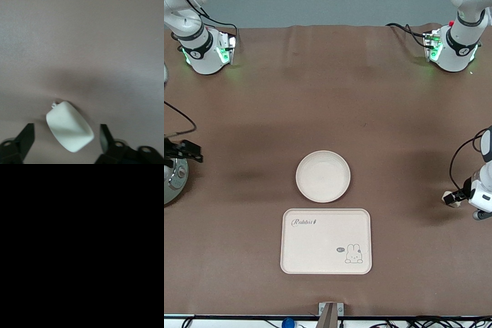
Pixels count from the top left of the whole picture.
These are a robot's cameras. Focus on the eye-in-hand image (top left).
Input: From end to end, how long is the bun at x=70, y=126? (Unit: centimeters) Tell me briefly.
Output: The longest visible dimension of the bun at x=70, y=126 is 6.5 centimeters.
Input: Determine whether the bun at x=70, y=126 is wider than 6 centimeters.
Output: No.
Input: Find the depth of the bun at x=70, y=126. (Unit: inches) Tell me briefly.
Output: The distance between the lens and the bun at x=70, y=126 is 6.2 inches.
